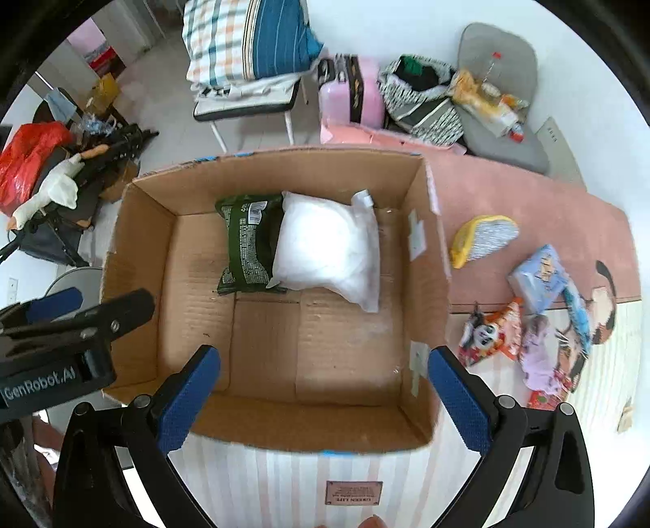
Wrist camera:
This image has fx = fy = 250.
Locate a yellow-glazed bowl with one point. no yellow-glazed bowl in view
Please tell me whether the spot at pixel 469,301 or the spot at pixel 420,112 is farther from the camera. spot at pixel 420,112
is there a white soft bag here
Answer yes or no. yes
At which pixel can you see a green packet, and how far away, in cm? 245,243, 24.9 centimeters
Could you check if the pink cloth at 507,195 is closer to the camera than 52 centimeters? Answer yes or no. yes
